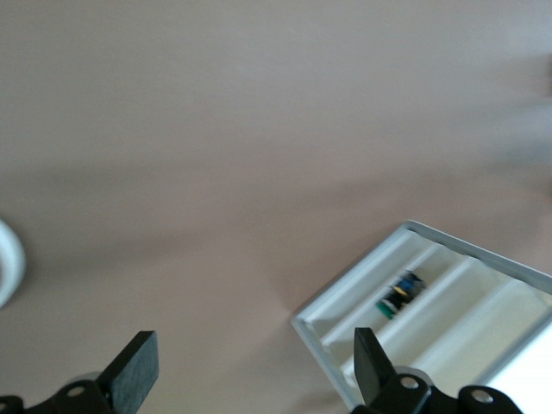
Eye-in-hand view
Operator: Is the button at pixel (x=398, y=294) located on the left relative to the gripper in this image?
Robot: Nope.
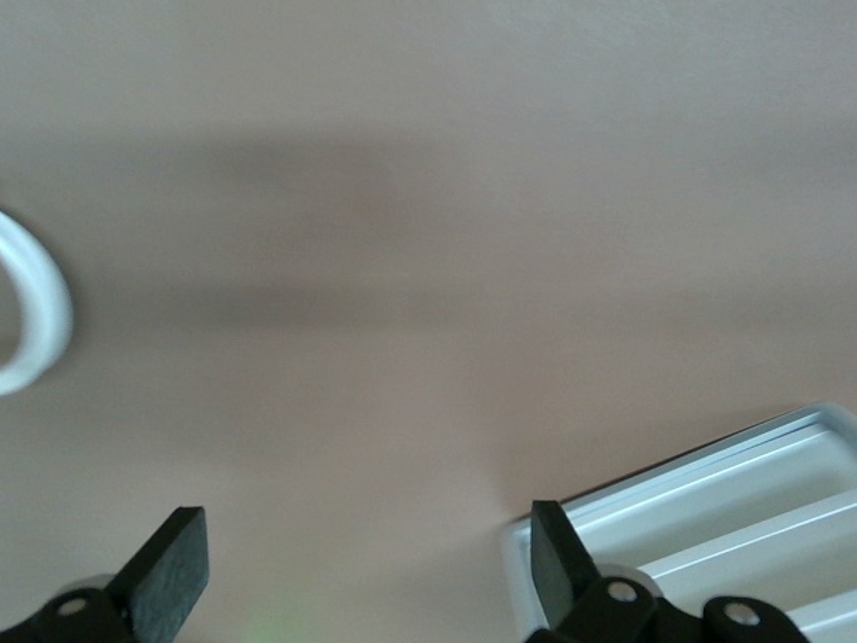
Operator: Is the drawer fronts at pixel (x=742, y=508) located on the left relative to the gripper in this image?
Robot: Nope.
